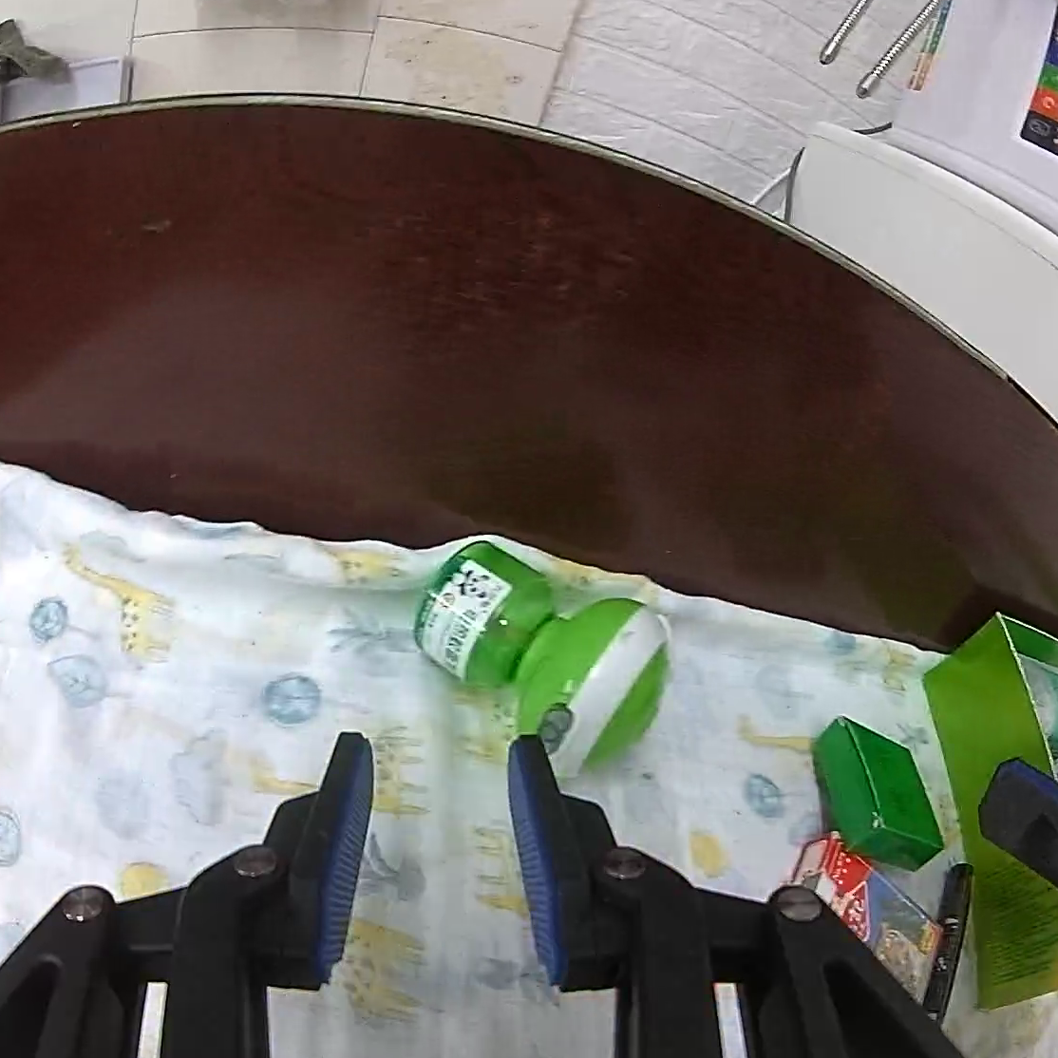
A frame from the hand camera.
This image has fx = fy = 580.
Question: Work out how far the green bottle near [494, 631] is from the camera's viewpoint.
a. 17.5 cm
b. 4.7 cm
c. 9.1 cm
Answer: a

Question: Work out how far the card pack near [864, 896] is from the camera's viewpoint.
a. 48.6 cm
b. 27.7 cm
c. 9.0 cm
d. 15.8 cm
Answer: d

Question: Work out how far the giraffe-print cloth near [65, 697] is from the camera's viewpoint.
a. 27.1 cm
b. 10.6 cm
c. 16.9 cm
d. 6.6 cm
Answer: c

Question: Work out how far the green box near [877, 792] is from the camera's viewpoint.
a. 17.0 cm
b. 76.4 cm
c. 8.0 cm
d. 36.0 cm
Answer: a

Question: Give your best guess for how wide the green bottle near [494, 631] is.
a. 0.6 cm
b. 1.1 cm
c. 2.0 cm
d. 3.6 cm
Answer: d

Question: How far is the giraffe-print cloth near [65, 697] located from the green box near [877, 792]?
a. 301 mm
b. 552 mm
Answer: a

